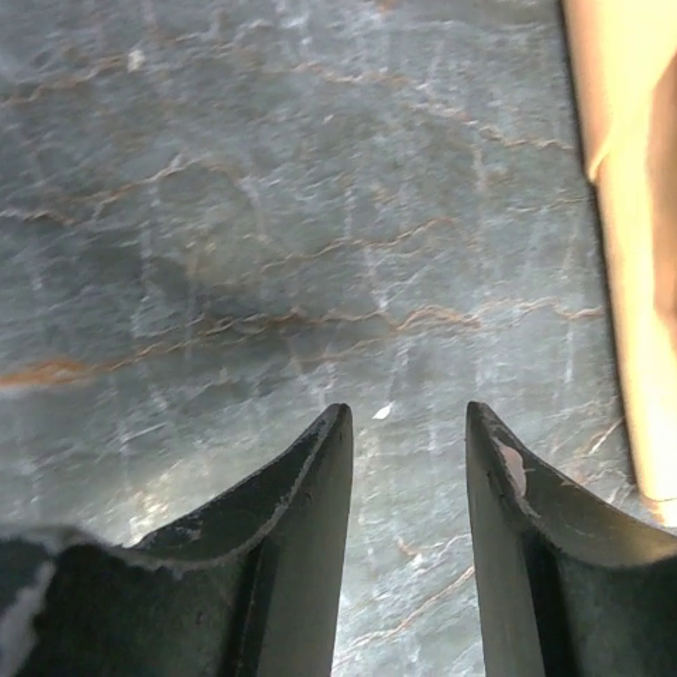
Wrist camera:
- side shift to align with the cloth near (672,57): right 8.3 centimetres
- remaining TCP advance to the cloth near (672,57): 10.6 centimetres
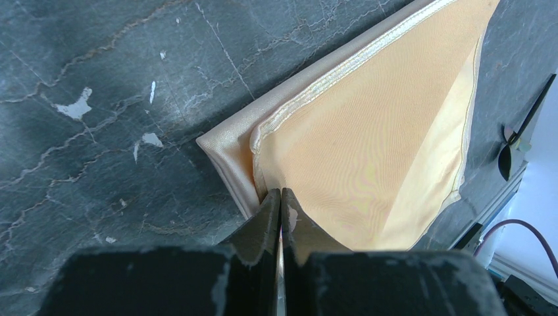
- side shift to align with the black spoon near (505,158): right 31.6 centimetres
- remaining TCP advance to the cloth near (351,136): 4.1 centimetres
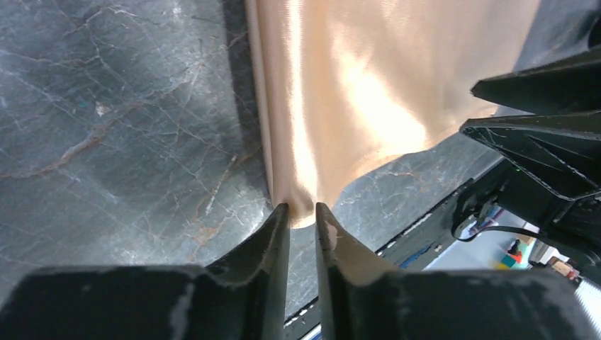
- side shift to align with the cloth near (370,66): right 3.7 centimetres
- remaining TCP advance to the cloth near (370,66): 6.6 centimetres
